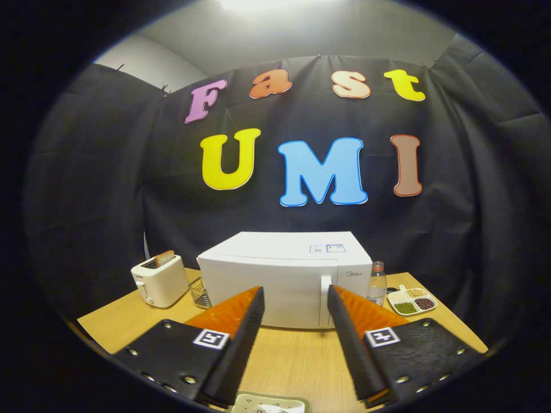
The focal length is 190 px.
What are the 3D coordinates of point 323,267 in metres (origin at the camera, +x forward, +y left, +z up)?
(0.333, -0.090, -0.133)

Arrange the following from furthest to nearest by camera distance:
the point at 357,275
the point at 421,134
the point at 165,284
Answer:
the point at 421,134
the point at 165,284
the point at 357,275

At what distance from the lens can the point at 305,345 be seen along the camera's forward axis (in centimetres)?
31.9

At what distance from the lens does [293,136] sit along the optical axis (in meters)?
0.730

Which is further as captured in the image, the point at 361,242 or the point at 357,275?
the point at 361,242

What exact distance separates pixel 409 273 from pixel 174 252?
1.141 meters

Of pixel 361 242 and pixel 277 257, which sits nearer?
pixel 277 257

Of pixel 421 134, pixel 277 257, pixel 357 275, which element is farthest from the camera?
pixel 421 134

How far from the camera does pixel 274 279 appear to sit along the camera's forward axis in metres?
0.357

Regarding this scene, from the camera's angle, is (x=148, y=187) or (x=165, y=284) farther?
(x=148, y=187)

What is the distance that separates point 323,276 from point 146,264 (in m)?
0.566

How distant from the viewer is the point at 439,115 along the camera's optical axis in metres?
0.487

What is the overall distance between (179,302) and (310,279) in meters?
0.496

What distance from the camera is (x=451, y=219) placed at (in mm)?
498

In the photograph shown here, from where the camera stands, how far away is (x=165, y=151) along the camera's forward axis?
34.98 inches

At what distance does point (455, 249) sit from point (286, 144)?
0.884m

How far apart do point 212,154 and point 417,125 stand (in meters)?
0.937

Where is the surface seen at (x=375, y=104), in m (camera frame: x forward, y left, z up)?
(0.609, -0.406, 0.512)

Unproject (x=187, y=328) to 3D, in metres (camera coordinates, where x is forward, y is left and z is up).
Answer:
(0.068, 0.048, -0.069)

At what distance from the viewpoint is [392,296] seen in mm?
437

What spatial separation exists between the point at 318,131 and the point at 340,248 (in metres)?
0.550

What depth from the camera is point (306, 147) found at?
71.3cm

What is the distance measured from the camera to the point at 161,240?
896mm
